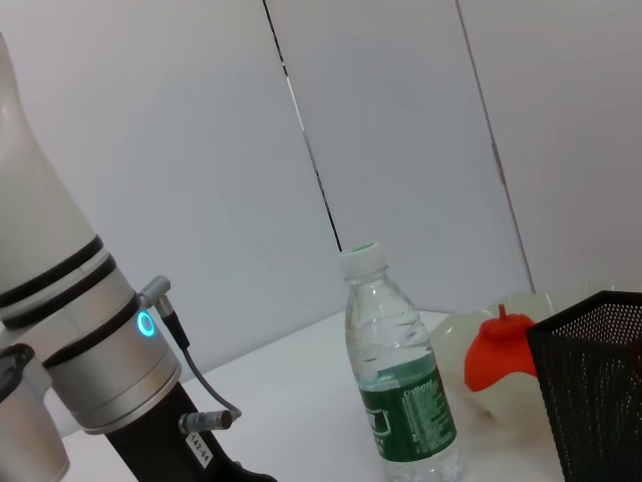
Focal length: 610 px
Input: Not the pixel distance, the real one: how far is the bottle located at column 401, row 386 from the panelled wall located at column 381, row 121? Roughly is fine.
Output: 48 cm
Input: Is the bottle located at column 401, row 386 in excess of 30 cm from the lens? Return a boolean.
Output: True
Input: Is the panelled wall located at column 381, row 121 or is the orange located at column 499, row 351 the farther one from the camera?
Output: The panelled wall
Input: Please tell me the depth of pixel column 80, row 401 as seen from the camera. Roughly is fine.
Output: 31 cm
